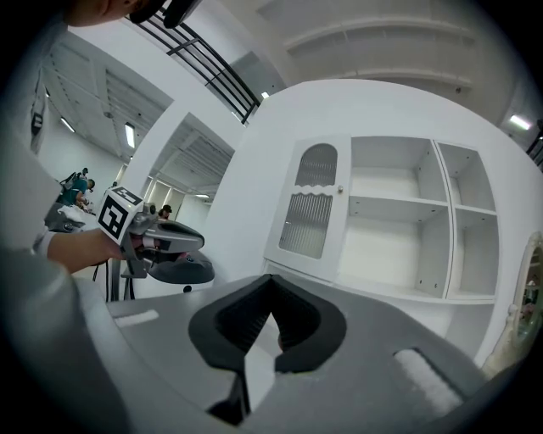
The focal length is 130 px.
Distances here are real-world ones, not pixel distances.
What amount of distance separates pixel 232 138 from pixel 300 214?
5.226 ft

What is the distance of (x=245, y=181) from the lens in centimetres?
118.4

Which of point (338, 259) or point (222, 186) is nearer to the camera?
point (338, 259)

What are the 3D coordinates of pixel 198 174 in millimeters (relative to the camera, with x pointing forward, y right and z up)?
(3166, -1999, 1129)

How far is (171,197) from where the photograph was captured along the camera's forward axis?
5.490 metres

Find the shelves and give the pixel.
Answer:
(395, 212)

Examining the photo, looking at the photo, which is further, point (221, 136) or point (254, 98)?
point (254, 98)

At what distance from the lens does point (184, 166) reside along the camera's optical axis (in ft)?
9.325

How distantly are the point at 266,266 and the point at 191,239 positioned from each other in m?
0.380

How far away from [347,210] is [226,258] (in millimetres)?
932

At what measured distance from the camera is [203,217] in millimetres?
5450

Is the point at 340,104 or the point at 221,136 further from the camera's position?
the point at 221,136

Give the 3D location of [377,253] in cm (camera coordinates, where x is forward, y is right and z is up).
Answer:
(48.3, 48.8, -17.6)

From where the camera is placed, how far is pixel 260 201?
974mm

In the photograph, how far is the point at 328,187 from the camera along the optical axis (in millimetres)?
462

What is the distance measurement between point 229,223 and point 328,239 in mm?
901

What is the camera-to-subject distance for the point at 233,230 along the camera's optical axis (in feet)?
3.411

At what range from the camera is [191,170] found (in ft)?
9.964
